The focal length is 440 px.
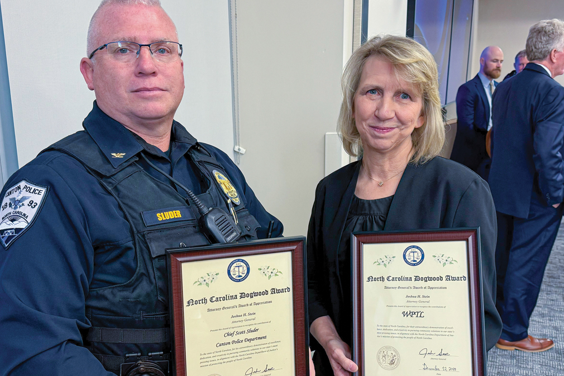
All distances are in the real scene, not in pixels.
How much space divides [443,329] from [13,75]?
1308 millimetres

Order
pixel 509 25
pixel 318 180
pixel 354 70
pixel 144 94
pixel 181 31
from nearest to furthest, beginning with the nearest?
pixel 144 94 < pixel 354 70 < pixel 181 31 < pixel 318 180 < pixel 509 25

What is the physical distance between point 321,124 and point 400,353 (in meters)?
1.61

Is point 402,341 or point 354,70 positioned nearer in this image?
point 402,341

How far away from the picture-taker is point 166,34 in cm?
107

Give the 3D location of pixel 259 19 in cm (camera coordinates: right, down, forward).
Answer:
(-13, -93, 243)

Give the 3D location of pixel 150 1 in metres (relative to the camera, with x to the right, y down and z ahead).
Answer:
(-0.32, -0.45, 1.07)

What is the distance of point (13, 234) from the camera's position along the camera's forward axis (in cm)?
82

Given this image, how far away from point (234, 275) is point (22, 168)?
0.50m

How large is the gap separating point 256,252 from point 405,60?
62 cm

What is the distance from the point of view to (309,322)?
3.98 feet

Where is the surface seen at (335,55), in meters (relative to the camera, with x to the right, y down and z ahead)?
(0.28, -0.69, 2.31)

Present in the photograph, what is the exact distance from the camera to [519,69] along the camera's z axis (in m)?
4.98

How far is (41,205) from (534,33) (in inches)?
113

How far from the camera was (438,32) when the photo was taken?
361cm

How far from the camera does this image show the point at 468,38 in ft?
19.3

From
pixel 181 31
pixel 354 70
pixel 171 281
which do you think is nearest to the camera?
pixel 171 281

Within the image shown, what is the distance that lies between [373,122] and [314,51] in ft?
4.30

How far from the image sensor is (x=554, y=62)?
8.66ft

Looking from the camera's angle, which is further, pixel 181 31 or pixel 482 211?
pixel 181 31

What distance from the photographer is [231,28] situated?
96.6 inches

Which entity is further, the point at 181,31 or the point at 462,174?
the point at 181,31

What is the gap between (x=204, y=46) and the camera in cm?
220
